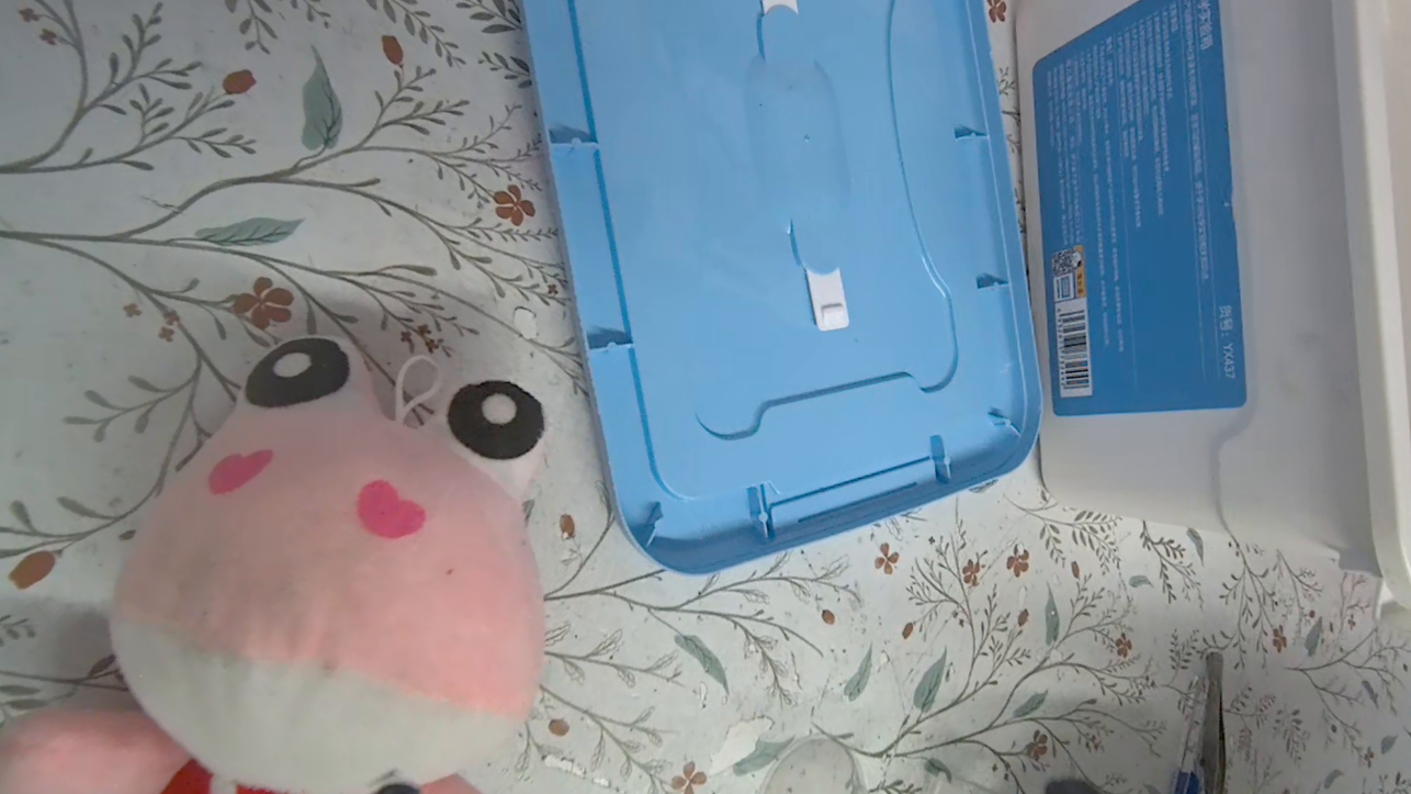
**Question:** Would the pink plush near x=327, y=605 sit on the right once the photo is rotated through 180 degrees?
**Answer:** yes

**Question:** Would the test x > width / 2 evaluate to true for the pink plush?
**Answer:** no

